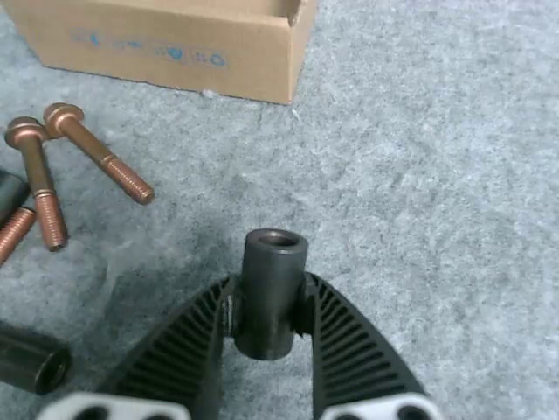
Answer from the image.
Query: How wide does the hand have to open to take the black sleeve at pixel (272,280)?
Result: 0.7 in
